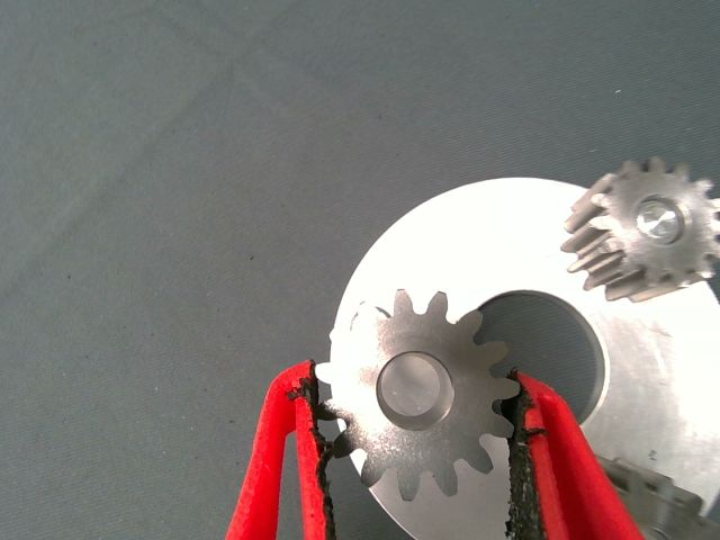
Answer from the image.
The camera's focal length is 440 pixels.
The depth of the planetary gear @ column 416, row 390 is 8.4 cm.
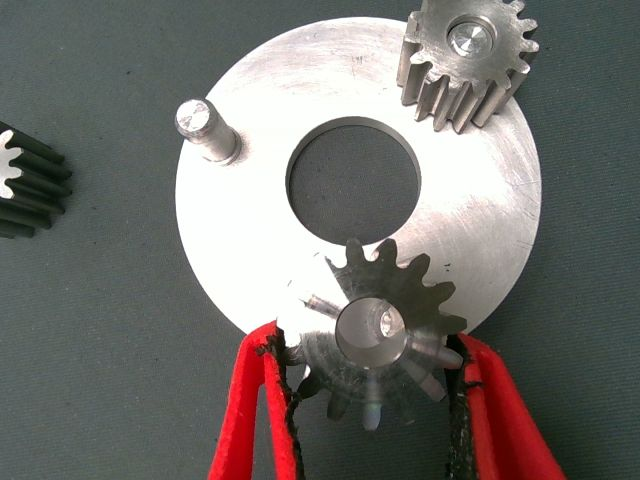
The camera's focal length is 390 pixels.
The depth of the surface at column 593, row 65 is 15.1 cm.
